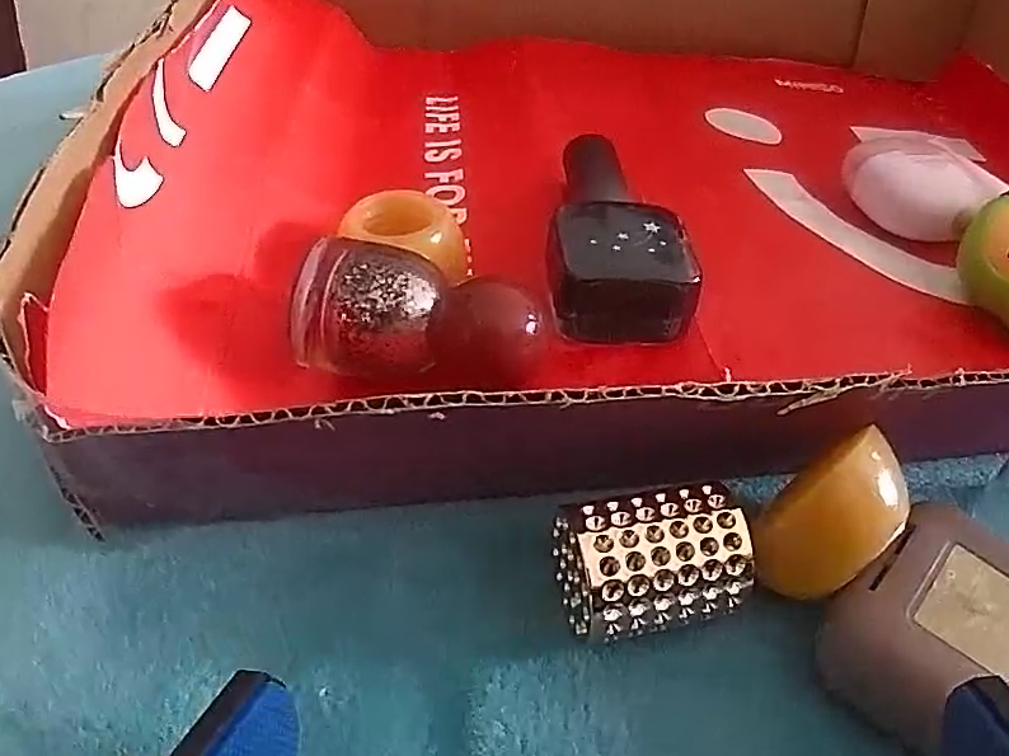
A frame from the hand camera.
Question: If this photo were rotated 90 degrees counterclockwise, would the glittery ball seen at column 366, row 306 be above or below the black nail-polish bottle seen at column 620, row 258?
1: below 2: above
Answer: 1

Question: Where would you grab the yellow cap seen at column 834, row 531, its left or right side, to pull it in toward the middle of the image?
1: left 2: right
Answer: 1

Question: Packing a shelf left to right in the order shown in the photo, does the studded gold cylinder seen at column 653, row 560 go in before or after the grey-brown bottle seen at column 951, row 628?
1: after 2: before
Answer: 2

